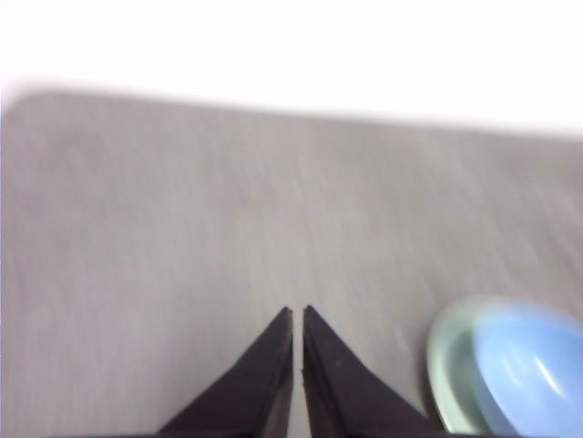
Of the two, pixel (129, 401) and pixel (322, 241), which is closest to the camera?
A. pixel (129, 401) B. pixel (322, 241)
A
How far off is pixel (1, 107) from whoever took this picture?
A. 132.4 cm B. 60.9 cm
B
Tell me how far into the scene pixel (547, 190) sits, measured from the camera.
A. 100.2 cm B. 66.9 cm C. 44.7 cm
B
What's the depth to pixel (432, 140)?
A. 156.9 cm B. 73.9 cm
B
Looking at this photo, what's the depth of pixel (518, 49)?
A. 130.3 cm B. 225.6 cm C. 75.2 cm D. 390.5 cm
C
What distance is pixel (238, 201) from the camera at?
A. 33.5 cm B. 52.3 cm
B
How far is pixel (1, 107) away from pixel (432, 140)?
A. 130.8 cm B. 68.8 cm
B
